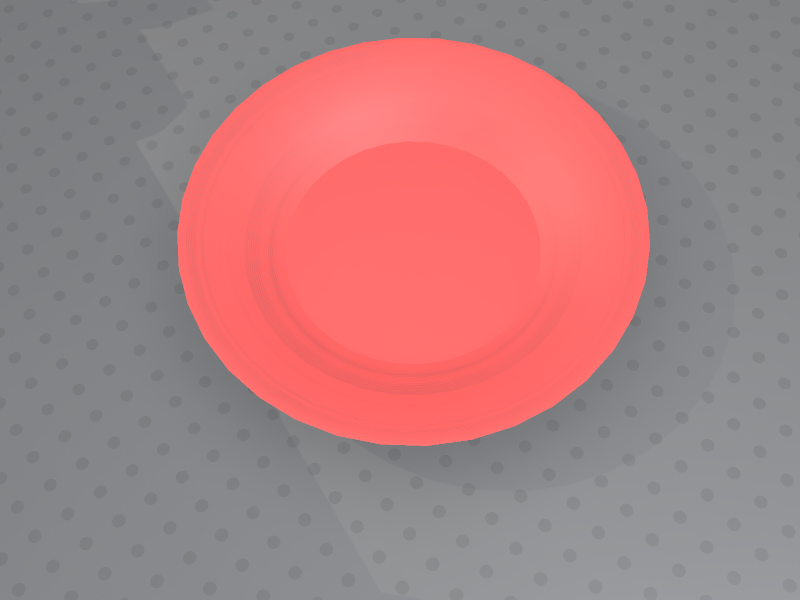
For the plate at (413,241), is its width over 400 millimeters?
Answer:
no
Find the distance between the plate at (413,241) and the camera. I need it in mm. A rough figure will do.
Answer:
approx. 414 millimeters
